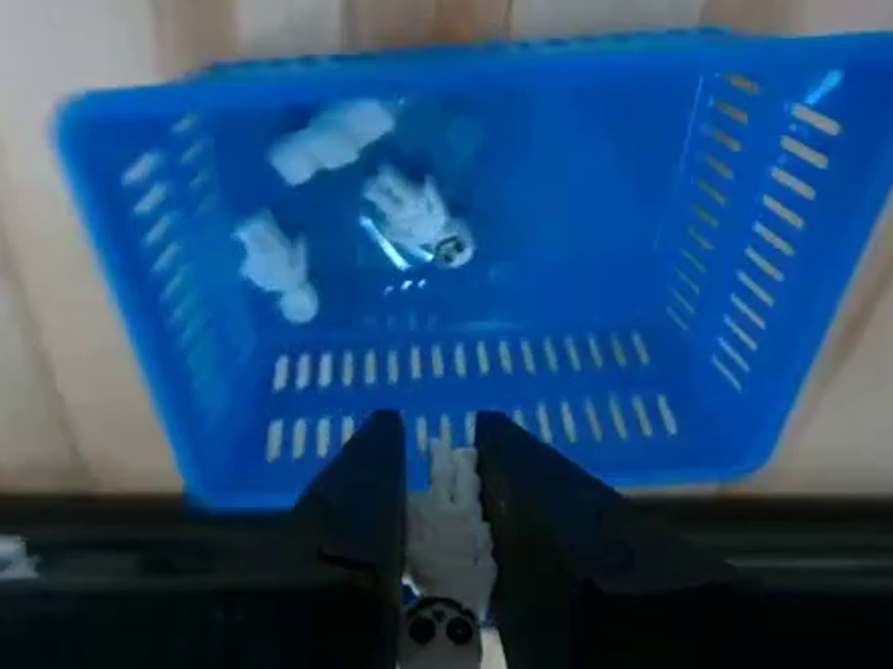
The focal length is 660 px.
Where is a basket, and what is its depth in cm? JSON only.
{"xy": [661, 166], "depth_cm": 17.5}
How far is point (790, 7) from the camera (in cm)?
15.5
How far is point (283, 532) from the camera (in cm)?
6.6
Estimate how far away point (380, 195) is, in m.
0.171
